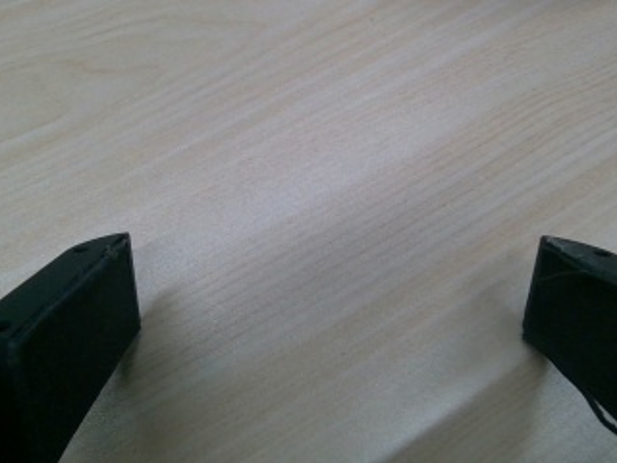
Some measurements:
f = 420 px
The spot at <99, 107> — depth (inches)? 4.9 in.
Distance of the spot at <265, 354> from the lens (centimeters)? 9.3 cm.
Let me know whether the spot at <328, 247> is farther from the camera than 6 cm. Yes.
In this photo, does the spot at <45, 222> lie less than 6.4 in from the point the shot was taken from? Yes.
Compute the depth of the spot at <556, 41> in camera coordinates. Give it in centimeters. 14.1 cm.
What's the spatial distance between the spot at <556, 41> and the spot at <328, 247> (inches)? 4.3 in.
